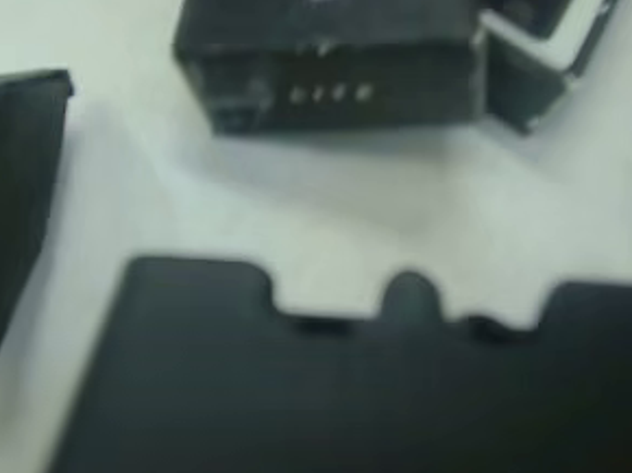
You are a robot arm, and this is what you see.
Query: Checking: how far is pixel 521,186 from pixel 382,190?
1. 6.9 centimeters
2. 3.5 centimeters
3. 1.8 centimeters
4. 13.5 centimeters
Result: 2
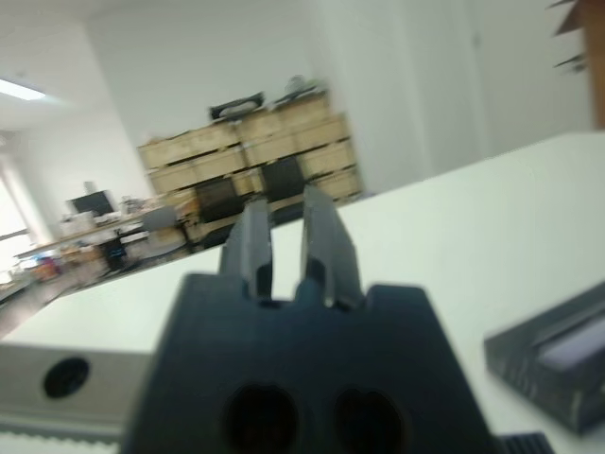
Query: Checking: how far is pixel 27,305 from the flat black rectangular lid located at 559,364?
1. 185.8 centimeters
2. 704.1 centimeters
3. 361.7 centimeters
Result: 3
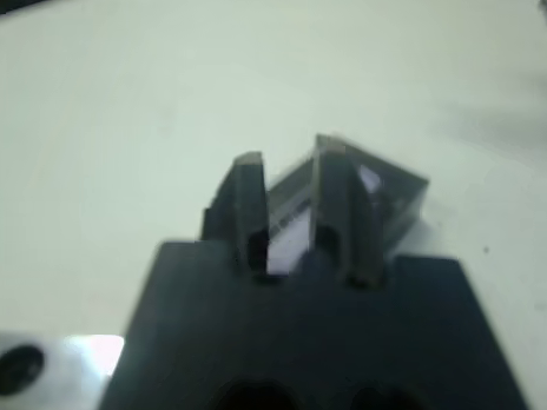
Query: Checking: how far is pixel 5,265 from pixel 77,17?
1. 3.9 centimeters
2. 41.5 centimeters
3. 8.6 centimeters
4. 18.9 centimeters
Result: 2
